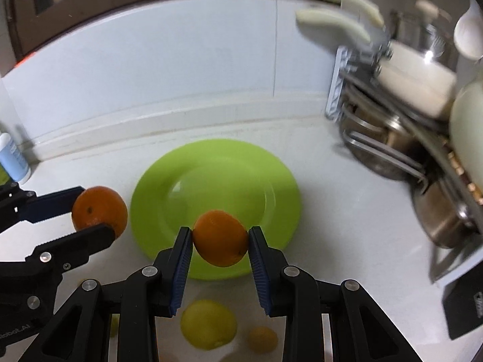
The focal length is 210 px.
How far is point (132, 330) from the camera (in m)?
0.046
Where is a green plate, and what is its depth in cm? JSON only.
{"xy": [236, 177], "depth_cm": 30.0}
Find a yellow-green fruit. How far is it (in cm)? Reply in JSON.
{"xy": [208, 325], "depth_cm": 13.8}
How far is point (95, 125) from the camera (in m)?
0.376
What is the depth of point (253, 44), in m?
0.310
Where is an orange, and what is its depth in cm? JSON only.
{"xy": [219, 237], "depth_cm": 11.1}
